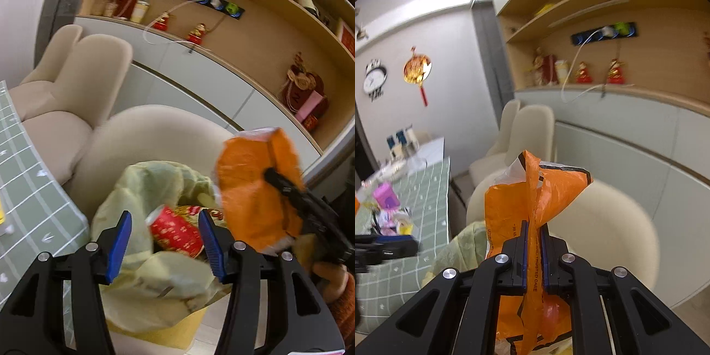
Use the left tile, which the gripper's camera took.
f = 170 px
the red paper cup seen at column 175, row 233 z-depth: 21.1cm
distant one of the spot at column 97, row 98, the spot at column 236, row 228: The spot at column 97, row 98
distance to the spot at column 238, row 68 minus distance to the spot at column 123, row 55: 19.7cm
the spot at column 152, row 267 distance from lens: 14.1cm
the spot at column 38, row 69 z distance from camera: 71.1cm
